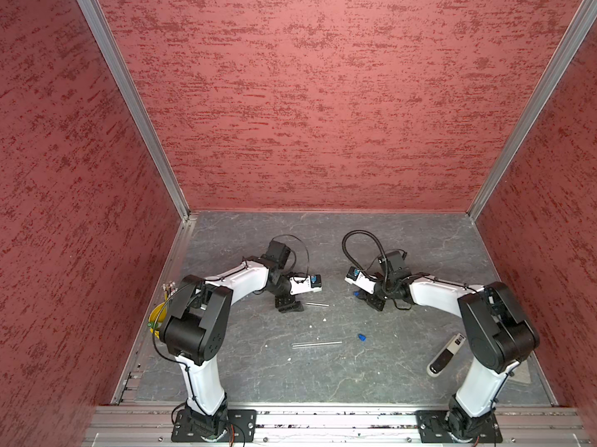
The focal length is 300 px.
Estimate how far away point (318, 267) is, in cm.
106.5
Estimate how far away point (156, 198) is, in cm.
105.5
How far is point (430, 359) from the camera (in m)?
0.863
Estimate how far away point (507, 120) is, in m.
0.960
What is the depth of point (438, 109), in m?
0.925
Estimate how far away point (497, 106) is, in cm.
92.4
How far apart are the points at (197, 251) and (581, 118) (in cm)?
121.8
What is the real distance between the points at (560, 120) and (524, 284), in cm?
49.5
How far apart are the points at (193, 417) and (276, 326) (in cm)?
33.2
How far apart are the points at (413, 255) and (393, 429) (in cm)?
56.8
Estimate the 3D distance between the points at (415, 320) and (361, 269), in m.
0.265
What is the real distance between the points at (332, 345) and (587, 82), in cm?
95.3
